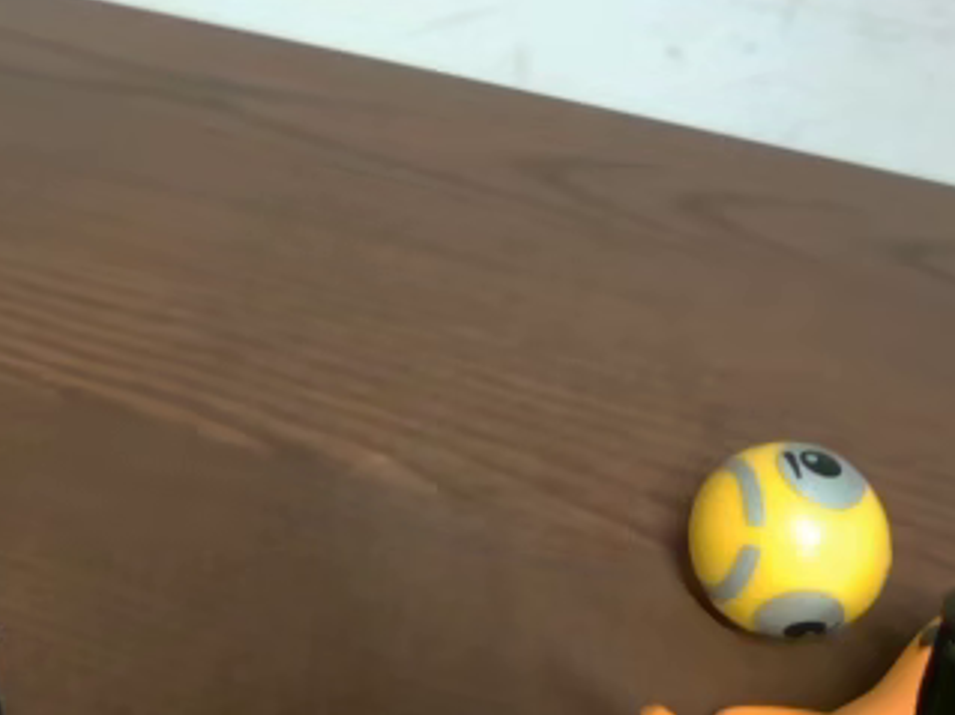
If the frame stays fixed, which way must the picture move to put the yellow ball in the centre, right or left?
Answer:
left
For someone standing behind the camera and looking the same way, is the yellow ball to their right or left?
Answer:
right
